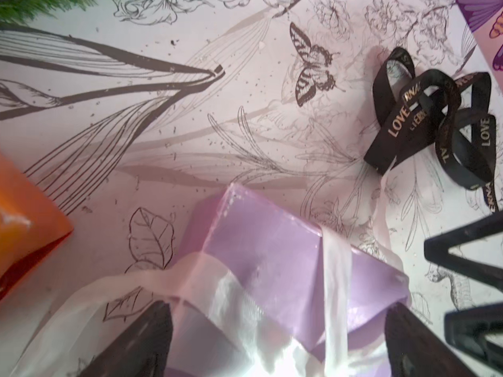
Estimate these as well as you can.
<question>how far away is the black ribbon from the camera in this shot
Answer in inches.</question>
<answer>roughly 13.6 in</answer>
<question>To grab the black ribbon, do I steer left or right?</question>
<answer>right</answer>
